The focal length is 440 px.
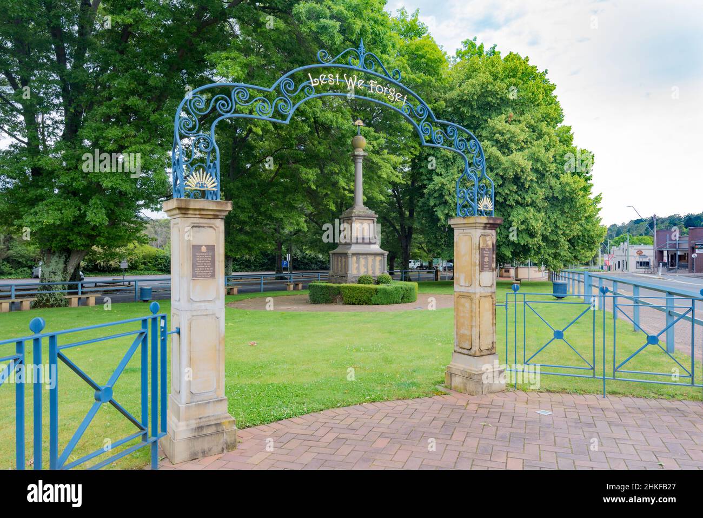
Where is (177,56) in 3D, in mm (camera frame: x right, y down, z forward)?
(-6576, -7670, 16641)

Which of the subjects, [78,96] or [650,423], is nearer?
[650,423]

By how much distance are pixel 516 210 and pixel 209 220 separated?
74.6 feet

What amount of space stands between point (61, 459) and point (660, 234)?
3389 inches

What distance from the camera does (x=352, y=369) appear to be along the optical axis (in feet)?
24.5

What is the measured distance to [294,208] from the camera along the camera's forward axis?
71.5ft

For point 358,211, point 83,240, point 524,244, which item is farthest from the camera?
point 524,244

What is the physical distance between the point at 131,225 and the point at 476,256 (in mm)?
16670

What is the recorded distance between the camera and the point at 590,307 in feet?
22.8

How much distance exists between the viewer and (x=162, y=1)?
1616 cm

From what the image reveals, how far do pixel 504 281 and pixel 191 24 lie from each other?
83.9ft

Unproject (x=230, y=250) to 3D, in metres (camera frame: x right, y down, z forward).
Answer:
(-5.88, -0.42, 21.39)

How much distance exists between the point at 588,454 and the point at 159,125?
50.6 feet

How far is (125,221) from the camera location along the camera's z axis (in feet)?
54.6

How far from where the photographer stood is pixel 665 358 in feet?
26.6

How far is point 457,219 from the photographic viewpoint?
6.68 m

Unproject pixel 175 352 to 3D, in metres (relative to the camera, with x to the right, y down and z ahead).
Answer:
(-1.80, 0.95, 4.49)

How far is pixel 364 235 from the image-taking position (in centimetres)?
1961

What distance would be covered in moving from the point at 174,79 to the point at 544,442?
16998 millimetres

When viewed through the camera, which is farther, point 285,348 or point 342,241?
point 342,241

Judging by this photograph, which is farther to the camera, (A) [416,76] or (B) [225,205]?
(A) [416,76]

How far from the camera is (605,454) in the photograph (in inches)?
171

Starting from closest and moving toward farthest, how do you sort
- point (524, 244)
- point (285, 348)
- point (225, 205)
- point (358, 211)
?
point (225, 205) < point (285, 348) < point (358, 211) < point (524, 244)
